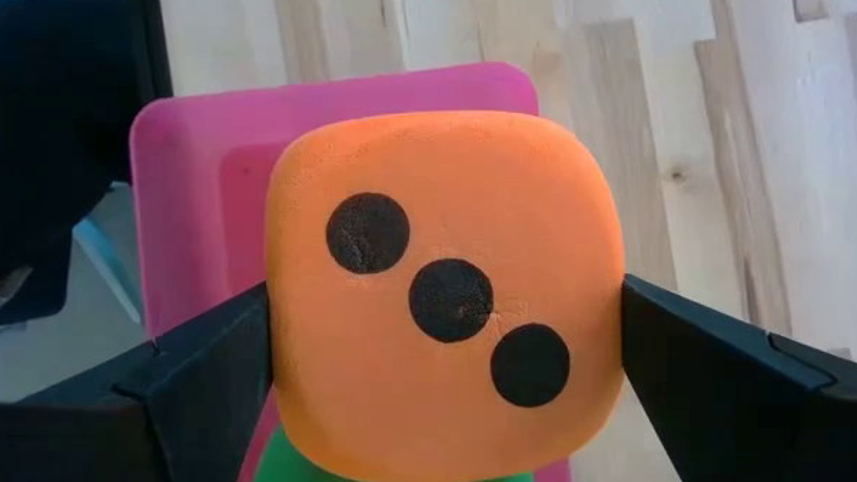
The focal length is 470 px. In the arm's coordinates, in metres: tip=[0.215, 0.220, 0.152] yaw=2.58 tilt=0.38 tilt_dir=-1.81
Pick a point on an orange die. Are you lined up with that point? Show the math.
Orange die: pixel (447, 295)
Spot straight below the gripper: (458, 302)
Gap right in the image ≈ -0.002 m
Gap up in the image ≈ 0.005 m
Image right, in the arm's axes = (cos(yaw), sin(yaw)) = (cos(2.58), sin(2.58)) = (-0.846, 0.533)
Image up, in the arm's axes = (-sin(yaw), cos(yaw)) = (-0.533, -0.846)
Move = gap right × image right + gap up × image up = -0.002 × (-0.846, 0.533) + 0.005 × (-0.533, -0.846) = (-0.001, -0.005) m
Target = tip + move = (0.215, 0.220) + (-0.001, -0.005) = (0.214, 0.215) m
Length of the move = √((-0.001)² + (-0.005)²) = 0.005 m
Lined up (within 0.02 m)? 0.005 < 0.02, so yes
